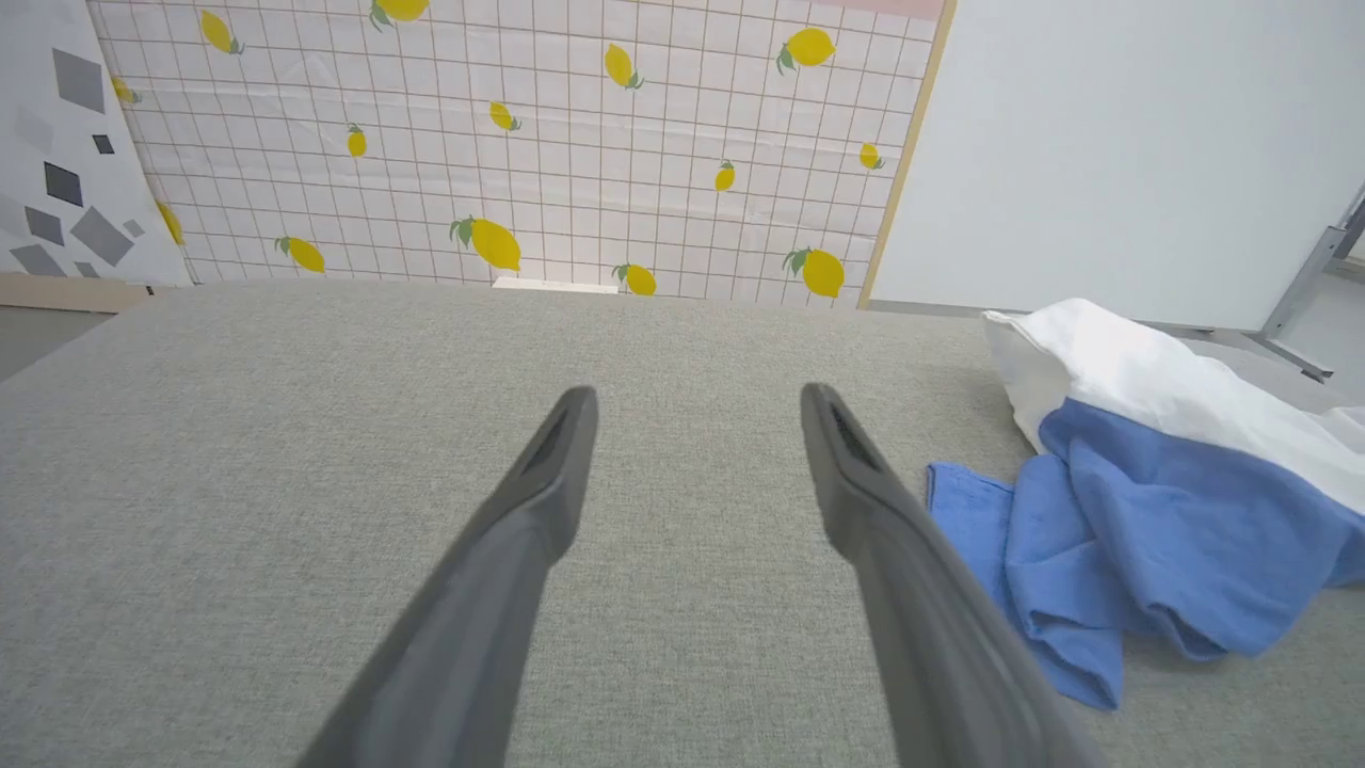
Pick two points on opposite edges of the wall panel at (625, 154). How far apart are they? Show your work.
Physical size ≈ 126.3 cm
Edges: (138, 154), (910, 154)
Size in pixels = 910 − 138 = 772 px
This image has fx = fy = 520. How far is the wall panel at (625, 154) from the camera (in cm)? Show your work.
Distance from the camera = focal length × physical size ÷ size in pixels = 520 × 126.3 ÷ 772 = 85.1 cm
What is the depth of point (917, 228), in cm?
108.7
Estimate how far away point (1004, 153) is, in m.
1.008
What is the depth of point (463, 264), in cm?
92.9
